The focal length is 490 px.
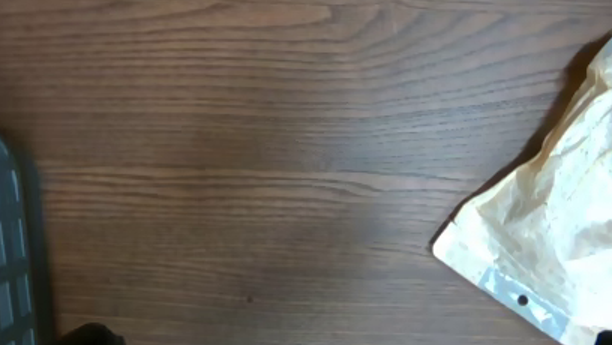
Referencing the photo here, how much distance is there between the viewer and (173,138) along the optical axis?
1.218ft

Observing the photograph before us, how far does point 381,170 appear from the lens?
36.0 cm

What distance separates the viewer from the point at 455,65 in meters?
0.355

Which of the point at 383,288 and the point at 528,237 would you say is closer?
the point at 528,237

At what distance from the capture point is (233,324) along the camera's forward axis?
36.9cm

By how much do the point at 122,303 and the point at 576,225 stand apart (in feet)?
1.089

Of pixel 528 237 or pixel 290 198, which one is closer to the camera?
pixel 528 237

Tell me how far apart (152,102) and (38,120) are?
86mm

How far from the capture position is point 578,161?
0.309 meters

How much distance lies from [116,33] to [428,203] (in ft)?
0.862

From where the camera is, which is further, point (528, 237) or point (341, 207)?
point (341, 207)

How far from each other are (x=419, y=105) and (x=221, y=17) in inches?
6.30

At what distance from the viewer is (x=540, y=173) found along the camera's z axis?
1.034 ft

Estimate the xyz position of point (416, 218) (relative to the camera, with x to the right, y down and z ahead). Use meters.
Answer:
(0.083, 0.034, 0.358)

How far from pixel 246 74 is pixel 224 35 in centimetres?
3.3

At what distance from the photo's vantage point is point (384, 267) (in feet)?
1.183

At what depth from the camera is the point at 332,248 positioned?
363 millimetres

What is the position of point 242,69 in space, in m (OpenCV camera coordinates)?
(-0.046, -0.076, 0.367)

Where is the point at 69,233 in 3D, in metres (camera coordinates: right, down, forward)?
(-0.175, 0.045, 0.378)

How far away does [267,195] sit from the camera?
0.366 meters

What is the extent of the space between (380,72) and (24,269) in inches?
10.83
